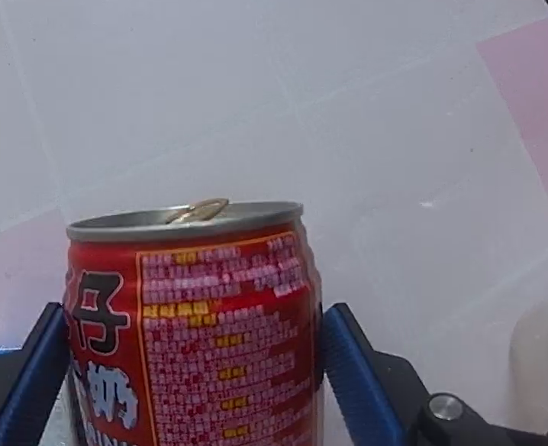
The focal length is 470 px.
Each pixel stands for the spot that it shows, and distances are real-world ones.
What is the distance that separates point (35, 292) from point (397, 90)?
0.164 meters

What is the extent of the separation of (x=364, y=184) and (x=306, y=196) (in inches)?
0.94

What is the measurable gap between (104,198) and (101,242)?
0.064 m

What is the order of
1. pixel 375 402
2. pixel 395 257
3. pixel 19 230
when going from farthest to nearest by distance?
pixel 395 257 > pixel 19 230 > pixel 375 402

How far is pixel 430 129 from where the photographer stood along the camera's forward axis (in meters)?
0.188

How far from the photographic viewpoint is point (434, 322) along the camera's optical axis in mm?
176

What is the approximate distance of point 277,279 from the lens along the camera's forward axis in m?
0.108

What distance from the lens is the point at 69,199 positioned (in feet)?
0.528

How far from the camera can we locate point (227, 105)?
176 mm

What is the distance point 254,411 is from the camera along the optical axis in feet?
0.339

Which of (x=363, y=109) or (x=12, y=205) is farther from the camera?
(x=363, y=109)

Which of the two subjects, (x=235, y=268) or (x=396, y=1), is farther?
(x=396, y=1)

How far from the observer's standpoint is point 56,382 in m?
0.102

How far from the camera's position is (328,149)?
0.179 metres

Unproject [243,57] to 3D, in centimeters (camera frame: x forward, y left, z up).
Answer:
(18.0, 1.1, 6.6)

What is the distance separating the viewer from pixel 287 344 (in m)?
0.108

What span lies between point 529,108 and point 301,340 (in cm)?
16.8

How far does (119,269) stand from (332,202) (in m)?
0.096

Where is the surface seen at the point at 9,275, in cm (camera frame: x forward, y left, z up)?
(15.3, 9.6, -2.1)

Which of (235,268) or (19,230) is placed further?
(19,230)

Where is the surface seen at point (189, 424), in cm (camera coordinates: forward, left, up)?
(10.0, 1.8, -4.6)

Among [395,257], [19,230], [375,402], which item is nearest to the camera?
[375,402]
